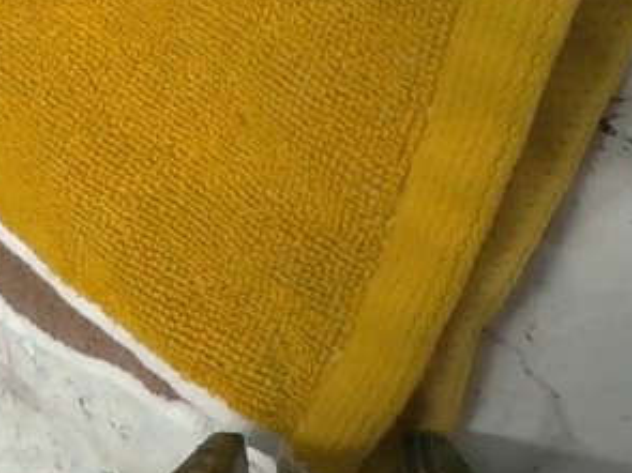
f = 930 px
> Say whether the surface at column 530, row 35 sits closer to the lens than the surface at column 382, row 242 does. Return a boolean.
True
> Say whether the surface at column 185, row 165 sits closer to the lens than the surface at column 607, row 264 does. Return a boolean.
False
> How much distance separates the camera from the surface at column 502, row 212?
It's roughly 12.7 centimetres from the lens.
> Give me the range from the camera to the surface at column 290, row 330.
Approximately 15.0 centimetres.
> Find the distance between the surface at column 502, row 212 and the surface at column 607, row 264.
~1.7 centimetres
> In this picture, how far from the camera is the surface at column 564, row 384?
I'd estimate 13.5 centimetres.
